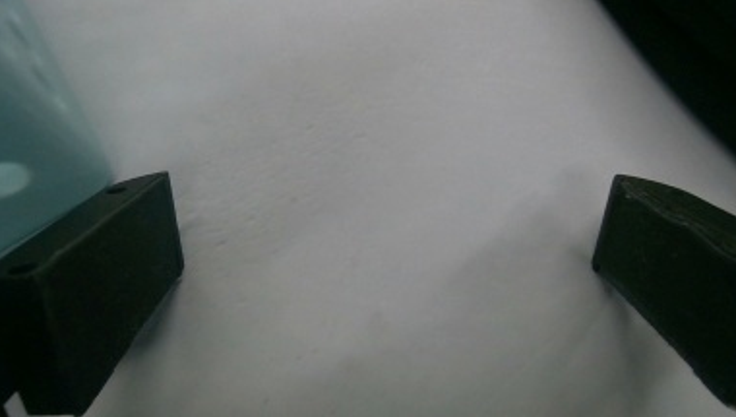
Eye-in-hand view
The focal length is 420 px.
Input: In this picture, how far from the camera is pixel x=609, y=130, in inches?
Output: The depth is 4.5 inches.
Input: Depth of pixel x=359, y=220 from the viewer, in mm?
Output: Around 102 millimetres.
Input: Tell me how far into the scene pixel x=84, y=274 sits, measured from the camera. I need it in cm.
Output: Its depth is about 6.0 centimetres.
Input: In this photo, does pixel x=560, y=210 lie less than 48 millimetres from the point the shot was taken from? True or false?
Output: False.
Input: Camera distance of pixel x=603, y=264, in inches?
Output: It's about 3.6 inches away.
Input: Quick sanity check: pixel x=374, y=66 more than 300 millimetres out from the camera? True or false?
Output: False.
